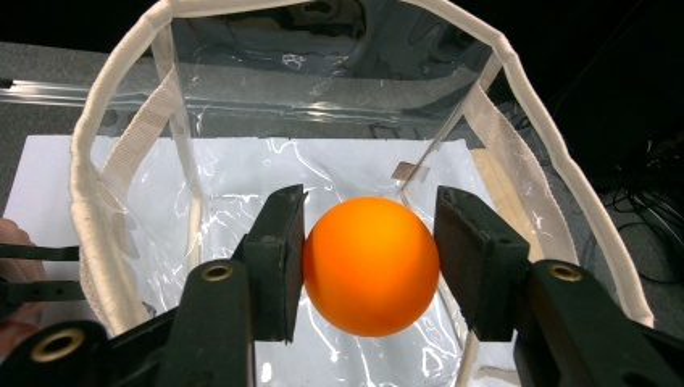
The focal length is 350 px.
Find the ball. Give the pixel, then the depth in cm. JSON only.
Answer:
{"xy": [371, 266], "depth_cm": 8.4}

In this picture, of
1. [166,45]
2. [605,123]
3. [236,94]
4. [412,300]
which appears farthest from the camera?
[605,123]

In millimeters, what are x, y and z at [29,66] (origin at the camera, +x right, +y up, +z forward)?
(-1018, 412, 1140)

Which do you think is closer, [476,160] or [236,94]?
[236,94]

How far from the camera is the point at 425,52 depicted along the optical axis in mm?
275

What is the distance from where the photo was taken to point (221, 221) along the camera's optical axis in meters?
0.34

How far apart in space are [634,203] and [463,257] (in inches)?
71.77

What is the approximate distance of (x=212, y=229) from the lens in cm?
33.1

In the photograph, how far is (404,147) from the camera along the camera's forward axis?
0.45 meters

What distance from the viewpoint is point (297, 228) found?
0.09 metres

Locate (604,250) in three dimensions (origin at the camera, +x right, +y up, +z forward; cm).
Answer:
(12.8, -2.8, 17.0)

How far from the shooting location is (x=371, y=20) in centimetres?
25.2

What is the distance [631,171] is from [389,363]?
1.57 metres

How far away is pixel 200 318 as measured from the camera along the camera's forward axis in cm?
5.6

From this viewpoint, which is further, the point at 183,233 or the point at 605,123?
the point at 605,123

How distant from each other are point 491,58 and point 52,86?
1390 mm

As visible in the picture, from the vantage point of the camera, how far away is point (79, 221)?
0.353ft

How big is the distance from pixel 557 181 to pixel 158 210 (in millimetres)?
329
